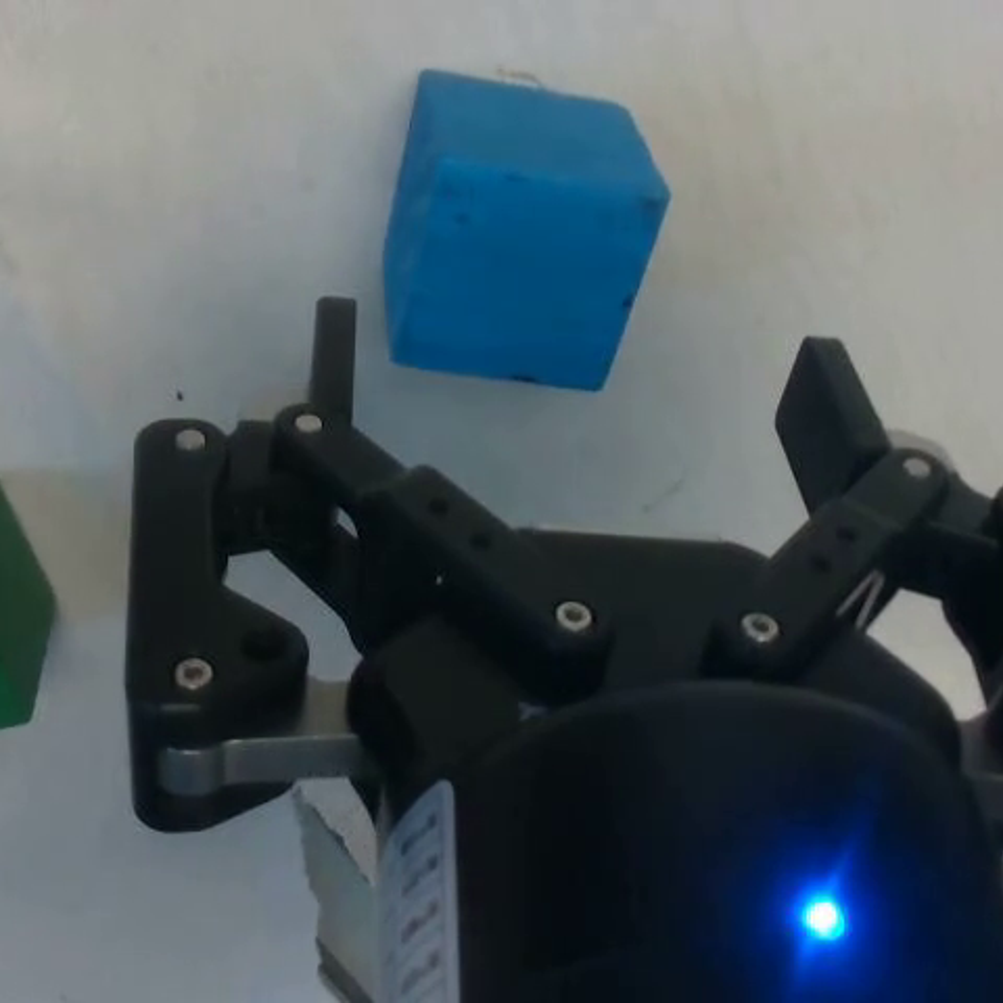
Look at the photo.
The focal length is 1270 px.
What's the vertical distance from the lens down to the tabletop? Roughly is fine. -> 29 cm.
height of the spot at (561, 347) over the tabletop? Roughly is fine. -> 5 cm.
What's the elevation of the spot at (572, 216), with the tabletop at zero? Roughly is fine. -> 5 cm.
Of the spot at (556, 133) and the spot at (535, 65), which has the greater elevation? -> The spot at (556, 133).
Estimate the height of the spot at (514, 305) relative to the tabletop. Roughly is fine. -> 5 cm.
